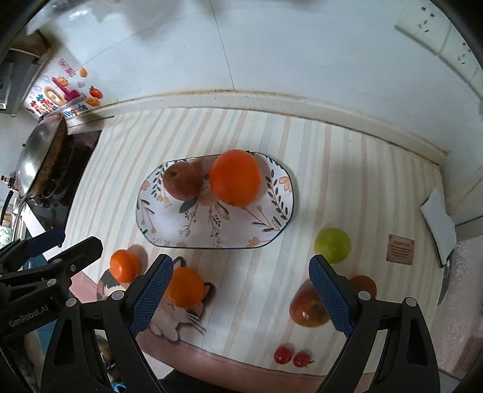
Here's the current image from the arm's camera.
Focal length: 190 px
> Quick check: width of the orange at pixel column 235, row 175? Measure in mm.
roughly 73 mm
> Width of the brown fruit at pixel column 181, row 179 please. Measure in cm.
roughly 6.5 cm
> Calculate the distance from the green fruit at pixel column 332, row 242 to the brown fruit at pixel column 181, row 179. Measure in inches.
roughly 9.1 in
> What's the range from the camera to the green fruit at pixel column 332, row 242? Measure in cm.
roughly 22.3 cm
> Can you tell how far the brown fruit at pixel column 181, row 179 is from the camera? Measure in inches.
roughly 10.5 in
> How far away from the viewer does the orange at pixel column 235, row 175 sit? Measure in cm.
roughly 24.1 cm
